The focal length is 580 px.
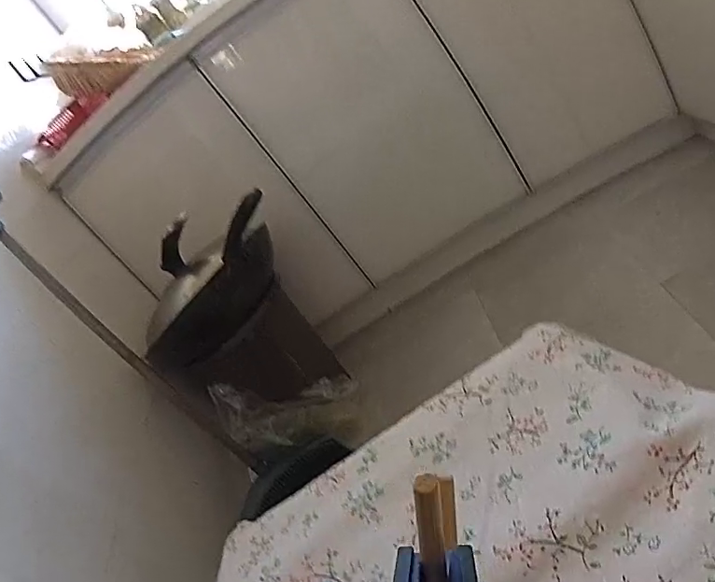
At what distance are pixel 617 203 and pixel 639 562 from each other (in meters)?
0.98

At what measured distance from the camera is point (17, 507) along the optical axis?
2.020ft

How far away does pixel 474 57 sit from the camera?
1.06 m

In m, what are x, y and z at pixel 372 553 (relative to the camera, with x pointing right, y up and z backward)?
(0.010, -0.225, -0.462)

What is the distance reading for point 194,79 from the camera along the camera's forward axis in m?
1.05

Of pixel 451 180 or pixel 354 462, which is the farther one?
pixel 451 180

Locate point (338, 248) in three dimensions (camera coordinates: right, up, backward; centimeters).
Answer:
(-4.2, 9.1, -123.8)

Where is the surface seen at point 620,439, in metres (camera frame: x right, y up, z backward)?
(0.197, -0.106, -0.389)

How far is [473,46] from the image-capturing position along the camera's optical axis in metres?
1.05

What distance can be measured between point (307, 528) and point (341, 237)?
774mm

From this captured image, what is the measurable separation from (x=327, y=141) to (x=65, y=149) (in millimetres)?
548

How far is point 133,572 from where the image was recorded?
71.8 centimetres

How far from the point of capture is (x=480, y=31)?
1.04 m

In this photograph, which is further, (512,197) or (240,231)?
(512,197)

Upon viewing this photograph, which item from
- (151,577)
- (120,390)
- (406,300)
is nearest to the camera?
(151,577)

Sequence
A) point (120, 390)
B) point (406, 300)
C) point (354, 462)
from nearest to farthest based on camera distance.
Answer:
1. point (354, 462)
2. point (120, 390)
3. point (406, 300)

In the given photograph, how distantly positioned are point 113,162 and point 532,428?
3.287 feet

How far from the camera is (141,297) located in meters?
1.21

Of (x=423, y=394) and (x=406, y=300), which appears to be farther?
(x=406, y=300)

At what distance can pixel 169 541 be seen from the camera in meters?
0.82

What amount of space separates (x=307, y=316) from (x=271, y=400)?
291 millimetres

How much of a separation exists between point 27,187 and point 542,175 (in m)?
1.08

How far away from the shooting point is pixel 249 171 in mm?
1143
